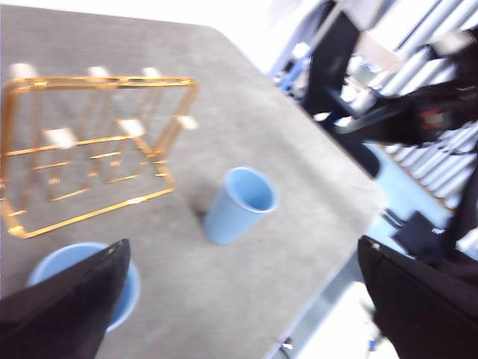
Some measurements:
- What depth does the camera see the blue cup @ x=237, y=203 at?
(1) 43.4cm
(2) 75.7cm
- 1
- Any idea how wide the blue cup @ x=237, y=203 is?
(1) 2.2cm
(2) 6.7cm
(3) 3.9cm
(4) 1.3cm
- 2
